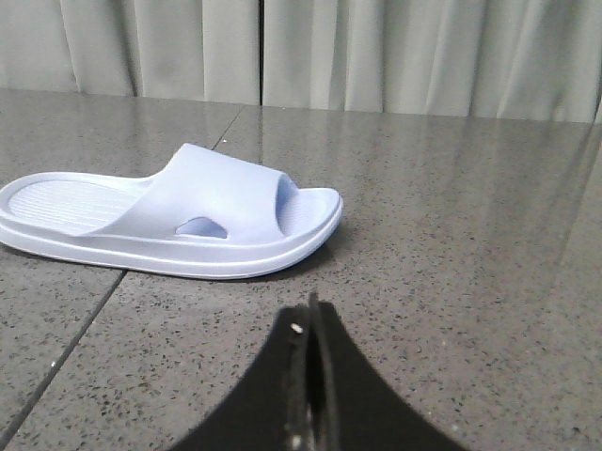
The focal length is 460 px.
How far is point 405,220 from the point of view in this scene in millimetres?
378

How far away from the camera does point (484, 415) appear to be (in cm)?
20.3

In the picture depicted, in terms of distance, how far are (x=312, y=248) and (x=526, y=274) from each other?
14.5 cm

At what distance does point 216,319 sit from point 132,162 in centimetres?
27.8

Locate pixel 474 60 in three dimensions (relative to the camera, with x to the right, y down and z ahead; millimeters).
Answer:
(256, -224, 678)

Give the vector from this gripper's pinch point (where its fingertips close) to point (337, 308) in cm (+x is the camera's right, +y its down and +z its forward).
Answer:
(2.0, 2.3, 15.1)

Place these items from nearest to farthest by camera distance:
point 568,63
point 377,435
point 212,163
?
point 377,435 < point 212,163 < point 568,63

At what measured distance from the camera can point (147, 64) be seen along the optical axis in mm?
722

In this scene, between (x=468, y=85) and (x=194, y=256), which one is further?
(x=468, y=85)

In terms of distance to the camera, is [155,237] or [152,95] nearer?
[155,237]

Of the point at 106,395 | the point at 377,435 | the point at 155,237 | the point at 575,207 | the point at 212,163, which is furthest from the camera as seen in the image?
the point at 575,207

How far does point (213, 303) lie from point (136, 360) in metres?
0.054

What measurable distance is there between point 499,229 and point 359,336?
0.184 m

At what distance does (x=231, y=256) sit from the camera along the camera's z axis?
0.926 feet

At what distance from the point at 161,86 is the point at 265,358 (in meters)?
0.720

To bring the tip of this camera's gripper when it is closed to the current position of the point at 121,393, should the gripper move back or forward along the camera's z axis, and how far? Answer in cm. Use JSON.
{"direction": "forward", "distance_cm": 8.9}

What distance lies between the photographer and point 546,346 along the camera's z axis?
0.247 m

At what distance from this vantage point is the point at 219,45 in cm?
70.3

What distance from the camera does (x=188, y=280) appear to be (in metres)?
0.287

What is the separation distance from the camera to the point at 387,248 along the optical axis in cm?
33.5

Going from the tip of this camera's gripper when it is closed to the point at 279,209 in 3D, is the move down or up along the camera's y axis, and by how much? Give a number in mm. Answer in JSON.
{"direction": "up", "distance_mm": 36}

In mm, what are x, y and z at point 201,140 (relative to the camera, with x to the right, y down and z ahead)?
(-115, -88, 552)

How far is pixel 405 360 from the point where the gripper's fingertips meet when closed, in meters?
0.132

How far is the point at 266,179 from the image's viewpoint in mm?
322

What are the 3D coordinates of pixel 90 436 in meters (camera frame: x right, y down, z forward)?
(-0.082, 0.088, 0.186)

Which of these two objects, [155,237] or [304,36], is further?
[304,36]

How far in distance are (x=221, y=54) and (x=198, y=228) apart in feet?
1.632
